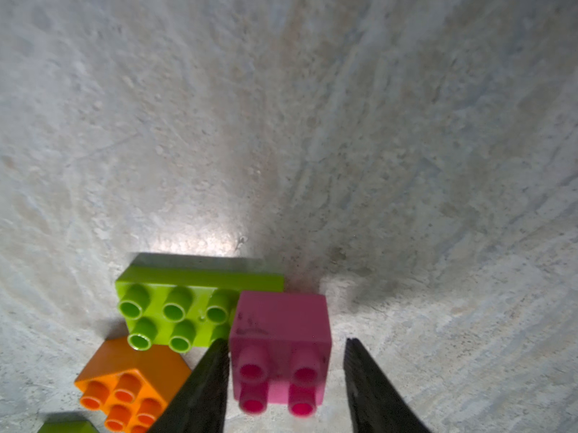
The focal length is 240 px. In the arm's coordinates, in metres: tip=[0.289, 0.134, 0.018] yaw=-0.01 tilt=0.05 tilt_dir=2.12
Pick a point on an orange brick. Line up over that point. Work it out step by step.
Orange brick: pixel (129, 382)
Going straight down, the gripper lands at: (284, 352)
Error right in the image: about -0.063 m
Error up in the image: about -0.015 m
Image right, in the arm's axes = (cos(yaw), sin(yaw)) = (cos(-0.01), sin(-0.01)) = (1.000, -0.010)
Image up, in the arm's axes = (-sin(yaw), cos(yaw)) = (0.010, 1.000)
Move = error right * image right + error up * image up = -0.063 * (1.000, -0.010) + (-0.015) * (0.010, 1.000) = (-0.063, -0.014) m
Target = tip + move = (0.289, 0.134) + (-0.063, -0.014) = (0.226, 0.120) m
Distance to move = sqrt((-0.063)^2 + (-0.014)^2) = 0.065 m
Lined up already (within 0.02 m)? 0.065 >= 0.02, so no
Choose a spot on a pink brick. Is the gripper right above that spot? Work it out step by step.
Pink brick: pixel (280, 341)
Going straight down, the gripper lands at: (284, 352)
Error right in the image: about -0.001 m
Error up in the image: about 0.021 m
Image right, in the arm's axes = (cos(yaw), sin(yaw)) = (cos(-0.01), sin(-0.01)) = (1.000, -0.010)
Image up, in the arm's axes = (-sin(yaw), cos(yaw)) = (0.010, 1.000)
Move = error right * image right + error up * image up = -0.001 * (1.000, -0.010) + 0.021 * (0.010, 1.000) = (-0.001, 0.021) m
Target = tip + move = (0.289, 0.134) + (-0.001, 0.021) = (0.288, 0.155) m
Distance to move = sqrt((-0.001)^2 + 0.021^2) = 0.021 m
Lined up (within 0.02 m)? 0.021 >= 0.02, so no
